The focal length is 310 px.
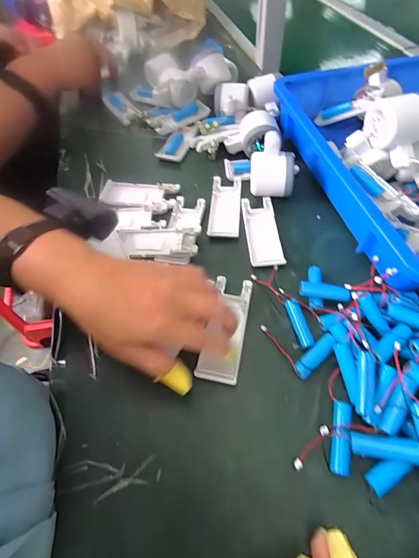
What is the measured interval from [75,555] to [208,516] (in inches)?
3.83

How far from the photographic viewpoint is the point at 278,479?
26.9 centimetres

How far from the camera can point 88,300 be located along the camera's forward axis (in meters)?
0.256

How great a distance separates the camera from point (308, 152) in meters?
0.420

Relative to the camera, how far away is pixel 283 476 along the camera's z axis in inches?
10.63

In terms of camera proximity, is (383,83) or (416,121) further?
(383,83)

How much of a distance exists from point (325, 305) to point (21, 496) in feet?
0.925

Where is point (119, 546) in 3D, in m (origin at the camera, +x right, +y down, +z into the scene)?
(-0.063, 0.188, 0.267)

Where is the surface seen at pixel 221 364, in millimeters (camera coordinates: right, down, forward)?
(13, 73, 306)

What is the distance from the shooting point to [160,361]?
10.69 inches

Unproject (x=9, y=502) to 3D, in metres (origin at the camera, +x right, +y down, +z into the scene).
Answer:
(-0.125, 0.136, 0.232)

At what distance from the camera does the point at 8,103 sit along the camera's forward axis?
441 mm

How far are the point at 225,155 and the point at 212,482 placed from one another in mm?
399

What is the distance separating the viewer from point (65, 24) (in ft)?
2.119

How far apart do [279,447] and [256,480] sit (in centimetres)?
3.0

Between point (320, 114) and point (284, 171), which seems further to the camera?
point (320, 114)

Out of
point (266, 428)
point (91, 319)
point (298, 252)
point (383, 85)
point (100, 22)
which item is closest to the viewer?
point (91, 319)

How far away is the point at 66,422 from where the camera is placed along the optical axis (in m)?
0.306

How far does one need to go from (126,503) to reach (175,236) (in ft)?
0.824

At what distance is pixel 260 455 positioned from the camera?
280 mm

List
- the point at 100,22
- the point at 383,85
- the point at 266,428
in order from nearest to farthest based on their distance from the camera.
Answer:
the point at 266,428 < the point at 383,85 < the point at 100,22

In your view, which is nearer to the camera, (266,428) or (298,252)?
(266,428)

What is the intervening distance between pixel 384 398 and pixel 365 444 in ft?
0.129
